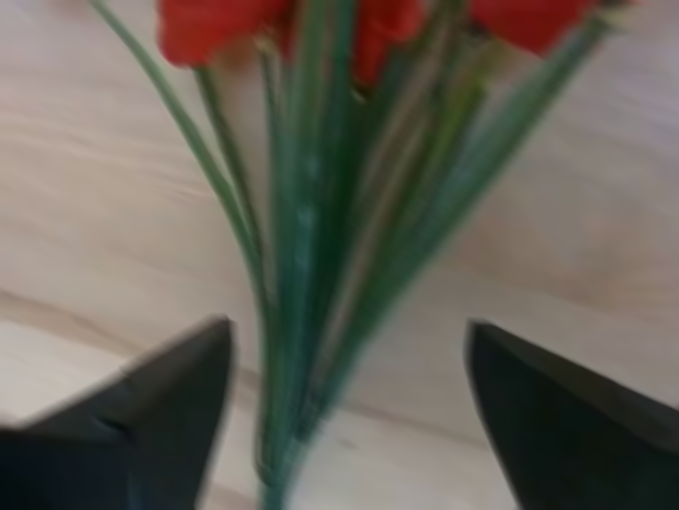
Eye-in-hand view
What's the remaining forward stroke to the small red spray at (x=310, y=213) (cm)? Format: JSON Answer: {"value_cm": 1.0}
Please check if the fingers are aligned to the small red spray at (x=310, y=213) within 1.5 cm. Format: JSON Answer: {"value": false}
